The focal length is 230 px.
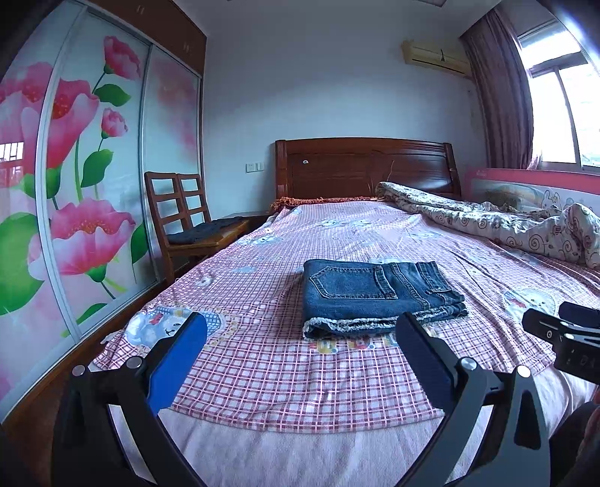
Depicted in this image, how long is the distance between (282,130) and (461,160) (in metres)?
1.736

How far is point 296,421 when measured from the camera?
6.26 inches

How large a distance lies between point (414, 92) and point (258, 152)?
1.605 m

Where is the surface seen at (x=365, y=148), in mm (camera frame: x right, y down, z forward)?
(547, -886, 1769)

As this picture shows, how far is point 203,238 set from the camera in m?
1.051

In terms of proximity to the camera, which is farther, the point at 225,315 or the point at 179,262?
the point at 179,262

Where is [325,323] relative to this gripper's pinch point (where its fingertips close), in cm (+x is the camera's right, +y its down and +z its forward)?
(2.9, 4.7, 12.9)

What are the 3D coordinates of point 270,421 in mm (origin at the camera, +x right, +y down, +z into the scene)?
(-26, 145, 159)

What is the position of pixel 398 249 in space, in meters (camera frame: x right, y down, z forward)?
(0.284, -0.009, 0.630)

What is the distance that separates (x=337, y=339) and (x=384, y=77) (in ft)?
7.583

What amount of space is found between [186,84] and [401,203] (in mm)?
2027

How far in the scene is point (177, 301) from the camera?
369 millimetres

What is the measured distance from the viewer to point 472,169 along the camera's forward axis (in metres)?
1.448

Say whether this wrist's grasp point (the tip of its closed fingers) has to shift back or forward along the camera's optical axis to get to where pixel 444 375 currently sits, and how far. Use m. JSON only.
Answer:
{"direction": "back", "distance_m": 0.071}

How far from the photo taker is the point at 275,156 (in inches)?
73.86

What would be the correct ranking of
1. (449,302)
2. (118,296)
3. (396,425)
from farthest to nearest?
(118,296) > (449,302) > (396,425)

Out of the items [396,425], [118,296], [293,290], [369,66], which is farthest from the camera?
[369,66]

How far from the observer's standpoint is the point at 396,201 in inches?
54.84

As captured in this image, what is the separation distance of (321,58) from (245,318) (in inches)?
91.24

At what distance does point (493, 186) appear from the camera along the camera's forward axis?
1199 millimetres

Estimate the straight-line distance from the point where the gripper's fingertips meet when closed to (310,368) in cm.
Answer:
13.1

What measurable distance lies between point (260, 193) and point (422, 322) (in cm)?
187.4

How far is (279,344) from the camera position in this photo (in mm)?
266

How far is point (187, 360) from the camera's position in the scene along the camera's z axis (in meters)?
0.084

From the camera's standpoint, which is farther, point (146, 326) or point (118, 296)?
point (118, 296)

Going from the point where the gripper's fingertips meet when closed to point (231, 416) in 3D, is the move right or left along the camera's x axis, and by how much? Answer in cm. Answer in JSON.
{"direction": "left", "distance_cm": 6.2}

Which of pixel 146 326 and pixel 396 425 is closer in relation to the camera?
pixel 396 425
